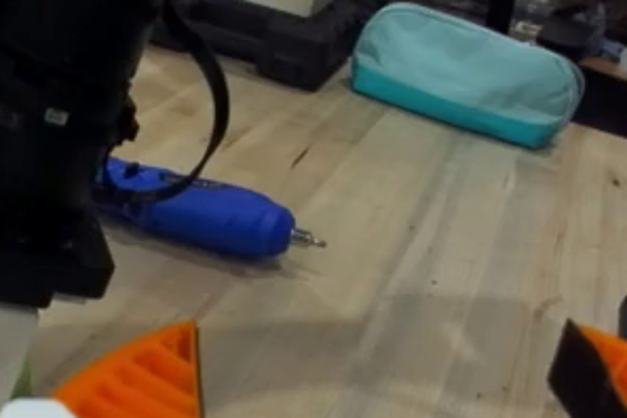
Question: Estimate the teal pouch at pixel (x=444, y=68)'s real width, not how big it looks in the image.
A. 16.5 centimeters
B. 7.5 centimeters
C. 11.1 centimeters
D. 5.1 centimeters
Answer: C

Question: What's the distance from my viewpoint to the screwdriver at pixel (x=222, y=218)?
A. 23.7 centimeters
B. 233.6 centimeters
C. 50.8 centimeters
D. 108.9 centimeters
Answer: C

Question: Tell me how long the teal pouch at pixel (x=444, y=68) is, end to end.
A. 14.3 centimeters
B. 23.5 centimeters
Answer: B

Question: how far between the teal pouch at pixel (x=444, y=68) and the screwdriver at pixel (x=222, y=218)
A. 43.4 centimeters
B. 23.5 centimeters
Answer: A

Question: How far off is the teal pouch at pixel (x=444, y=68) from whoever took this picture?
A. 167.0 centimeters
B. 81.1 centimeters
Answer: B

